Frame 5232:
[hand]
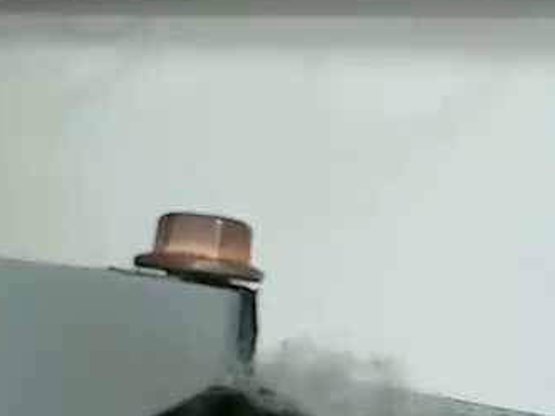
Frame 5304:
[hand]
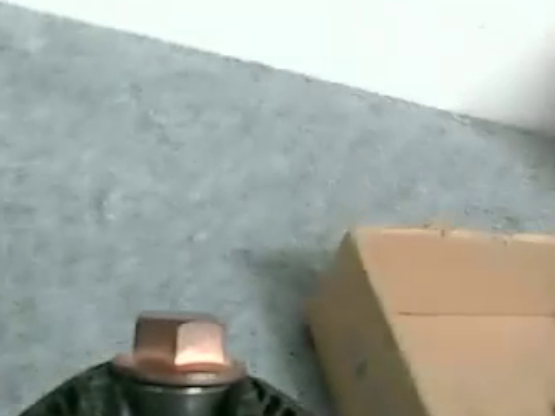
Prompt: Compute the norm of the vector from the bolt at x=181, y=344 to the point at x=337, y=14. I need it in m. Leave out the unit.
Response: 0.346

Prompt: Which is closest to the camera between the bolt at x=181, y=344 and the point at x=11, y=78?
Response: bolt at x=181, y=344

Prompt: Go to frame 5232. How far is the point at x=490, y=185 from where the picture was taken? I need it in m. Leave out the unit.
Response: 0.430

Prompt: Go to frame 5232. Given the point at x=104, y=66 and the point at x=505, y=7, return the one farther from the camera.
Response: point at x=104, y=66

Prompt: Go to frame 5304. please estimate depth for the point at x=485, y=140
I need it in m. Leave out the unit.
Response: 0.493

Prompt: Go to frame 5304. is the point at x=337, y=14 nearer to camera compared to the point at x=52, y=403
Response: no

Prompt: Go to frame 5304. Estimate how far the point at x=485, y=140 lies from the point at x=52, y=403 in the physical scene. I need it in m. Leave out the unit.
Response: 0.423

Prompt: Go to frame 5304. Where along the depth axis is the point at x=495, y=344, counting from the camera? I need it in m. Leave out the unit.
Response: 0.342

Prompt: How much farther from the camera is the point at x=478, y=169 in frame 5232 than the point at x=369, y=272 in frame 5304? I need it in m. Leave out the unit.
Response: 0.158

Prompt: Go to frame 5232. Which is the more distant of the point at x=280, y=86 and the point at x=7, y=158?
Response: point at x=7, y=158

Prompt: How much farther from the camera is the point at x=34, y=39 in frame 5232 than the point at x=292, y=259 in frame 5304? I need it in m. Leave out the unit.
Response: 0.151

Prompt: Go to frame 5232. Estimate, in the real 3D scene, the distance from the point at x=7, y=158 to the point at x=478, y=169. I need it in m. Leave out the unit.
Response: 0.321

